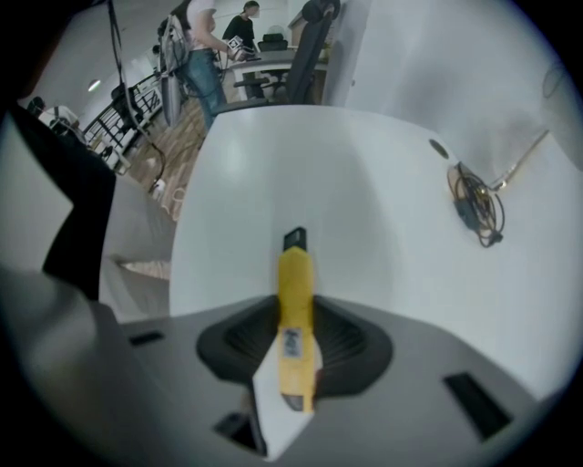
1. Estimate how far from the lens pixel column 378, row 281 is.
Maybe 12.3 centimetres.
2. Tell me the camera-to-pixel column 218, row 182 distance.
16.3 centimetres or so.
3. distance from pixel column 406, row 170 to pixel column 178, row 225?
roughly 34.9 centimetres
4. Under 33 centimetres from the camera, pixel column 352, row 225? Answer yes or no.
Yes
